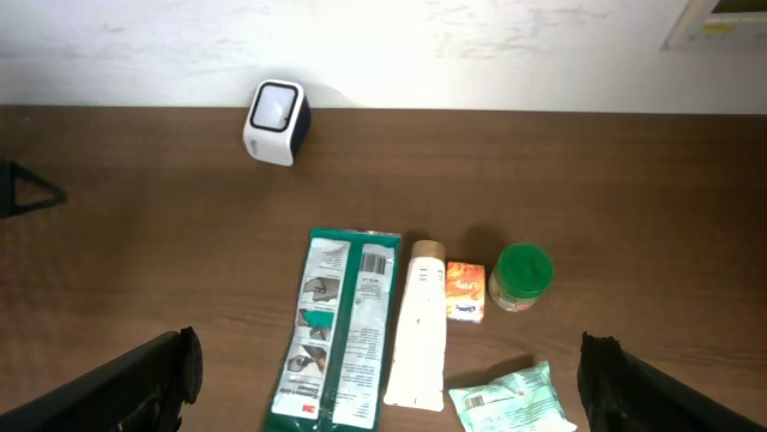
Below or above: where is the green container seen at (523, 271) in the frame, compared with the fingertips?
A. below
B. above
B

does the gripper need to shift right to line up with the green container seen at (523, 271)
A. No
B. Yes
B

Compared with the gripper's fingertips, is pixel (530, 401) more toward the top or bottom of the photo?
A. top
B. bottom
B

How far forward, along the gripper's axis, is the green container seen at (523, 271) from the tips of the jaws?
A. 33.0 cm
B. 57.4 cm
A

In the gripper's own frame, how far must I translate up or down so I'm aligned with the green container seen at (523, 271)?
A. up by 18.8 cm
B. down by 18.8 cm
B

